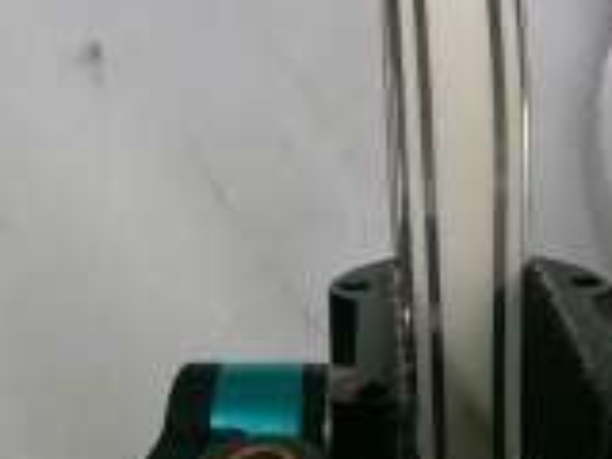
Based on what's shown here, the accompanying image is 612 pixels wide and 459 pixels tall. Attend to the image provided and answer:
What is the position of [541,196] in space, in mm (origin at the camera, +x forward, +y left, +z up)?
(195, -56, 8)

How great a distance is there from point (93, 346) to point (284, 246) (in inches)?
1.91

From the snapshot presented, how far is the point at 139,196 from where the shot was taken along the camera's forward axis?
20.6 cm

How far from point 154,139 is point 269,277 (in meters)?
0.049

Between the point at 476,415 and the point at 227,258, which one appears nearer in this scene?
the point at 476,415

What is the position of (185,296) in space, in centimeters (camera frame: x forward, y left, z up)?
(19.3, 2.7, -1.6)

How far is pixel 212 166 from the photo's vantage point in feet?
0.683

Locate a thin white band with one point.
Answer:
[449, 131]

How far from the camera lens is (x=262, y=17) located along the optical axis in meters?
0.228

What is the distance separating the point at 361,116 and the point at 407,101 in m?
0.115

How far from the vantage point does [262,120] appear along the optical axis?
0.698 ft

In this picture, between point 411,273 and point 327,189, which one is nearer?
point 411,273

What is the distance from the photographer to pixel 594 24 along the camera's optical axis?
8.55 inches

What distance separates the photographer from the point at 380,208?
0.198 m

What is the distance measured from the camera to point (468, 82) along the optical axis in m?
0.095

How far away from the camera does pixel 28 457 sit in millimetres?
179

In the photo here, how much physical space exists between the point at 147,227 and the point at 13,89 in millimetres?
56

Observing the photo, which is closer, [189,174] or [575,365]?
[575,365]
